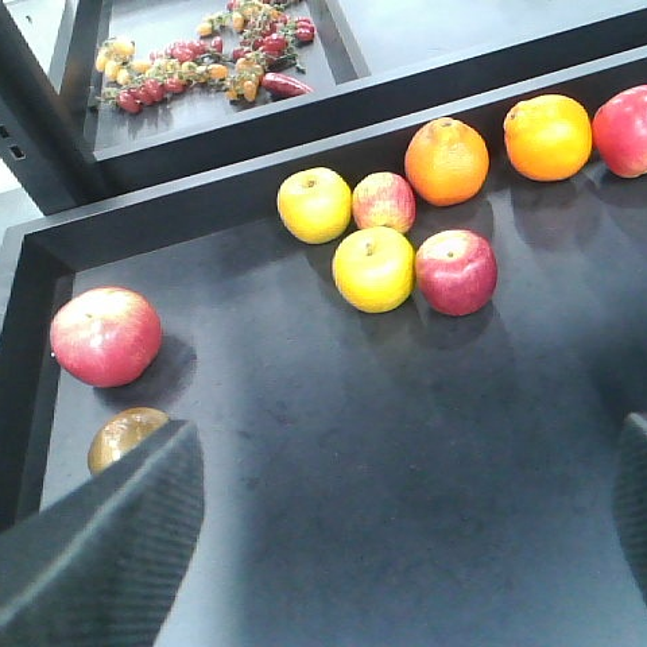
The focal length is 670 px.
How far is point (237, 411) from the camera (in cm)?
60.8
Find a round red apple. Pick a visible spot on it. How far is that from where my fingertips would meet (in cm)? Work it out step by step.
Where the fingertips would meet: pixel (412, 461), depth ≈ 12.0 cm
Round red apple: pixel (105, 333), depth ≈ 60.1 cm
Forward = object depth - fingertip depth = 60.1 - 12.0 = 48.1 cm
Right of the fingertips ≈ -27.2 cm
Down from the fingertips ≈ 0.5 cm
Straight-line distance = √(forward² + right² + down²) = √(48.1² + (-27.2)² + 0.5²) = 55.3 cm
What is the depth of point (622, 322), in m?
0.61
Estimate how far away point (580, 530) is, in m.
0.49
